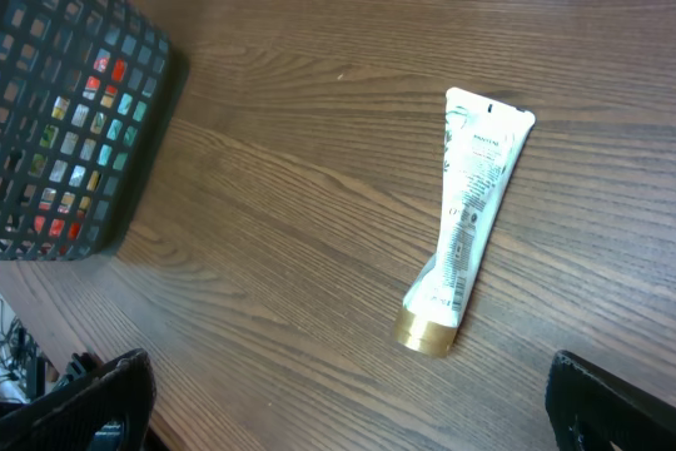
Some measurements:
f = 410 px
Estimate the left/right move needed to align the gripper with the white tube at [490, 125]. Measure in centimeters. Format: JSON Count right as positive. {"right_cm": 10.9}
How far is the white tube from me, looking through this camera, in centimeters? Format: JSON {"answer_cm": 31.5}
